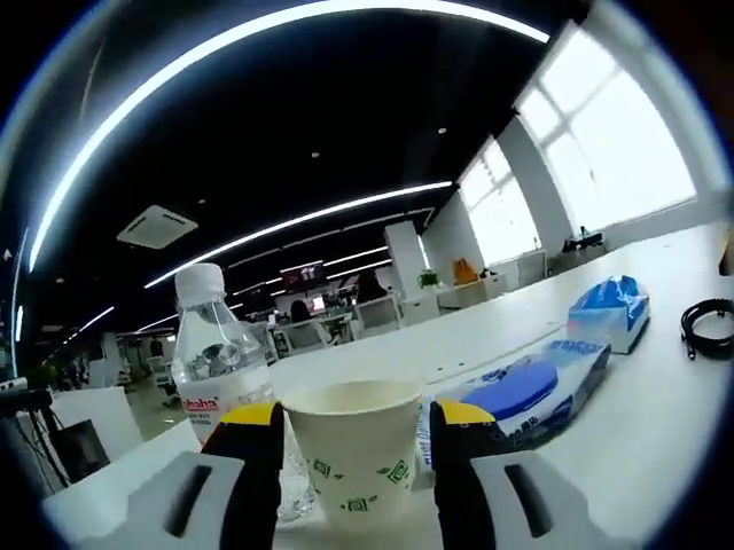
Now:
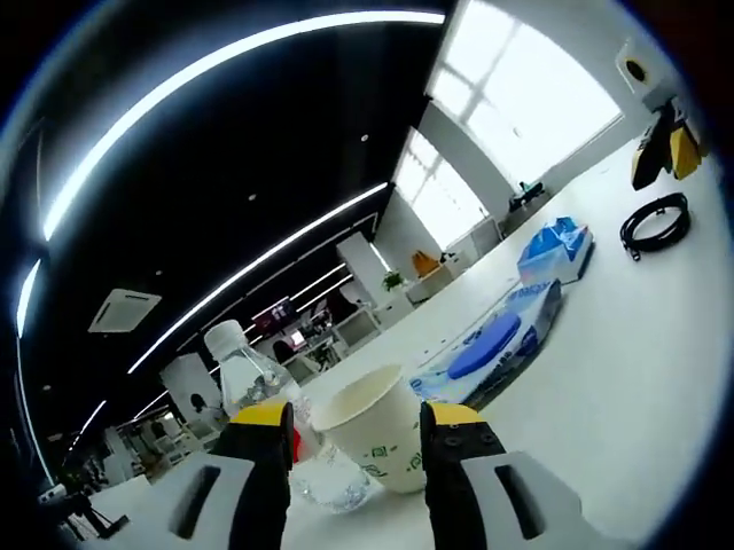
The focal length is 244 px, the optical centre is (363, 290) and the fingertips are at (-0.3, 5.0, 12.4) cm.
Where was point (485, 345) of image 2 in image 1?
[509, 397]
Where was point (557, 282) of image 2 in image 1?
[609, 348]
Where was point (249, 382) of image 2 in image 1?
[199, 349]
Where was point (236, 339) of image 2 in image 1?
[209, 289]
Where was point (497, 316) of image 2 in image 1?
[530, 362]
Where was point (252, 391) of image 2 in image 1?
[196, 360]
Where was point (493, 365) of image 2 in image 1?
[512, 427]
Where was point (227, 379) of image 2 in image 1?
[187, 334]
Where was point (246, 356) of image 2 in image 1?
[213, 316]
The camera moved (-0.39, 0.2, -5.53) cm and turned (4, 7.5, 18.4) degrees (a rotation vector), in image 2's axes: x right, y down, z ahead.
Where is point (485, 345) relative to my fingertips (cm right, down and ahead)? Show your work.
Match in image 1: (509, 397)
Lens distortion: too large to triangulate
Depth by eye ≈ 23.5 cm
Right of the camera ≈ 13.3 cm
Down from the camera ≈ 6.0 cm
Offset = (right, down, depth) - fingertips = (13.3, 6.0, 23.5) - (-0.3, 5.0, 12.4) = (13.6, 1.0, 11.1) cm
Is that point where the fingertips would close? no
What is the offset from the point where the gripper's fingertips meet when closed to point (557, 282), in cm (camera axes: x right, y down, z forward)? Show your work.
Match in image 1: (609, 348)
Lens distortion: too large to triangulate
Depth by eye ≈ 22.3 cm
Right of the camera ≈ 23.4 cm
Down from the camera ≈ -0.9 cm
Offset = (right, down, depth) - fingertips = (23.4, -0.9, 22.3) - (-0.3, 5.0, 12.4) = (23.7, -5.9, 9.9) cm
Is that point where the fingertips would close? no
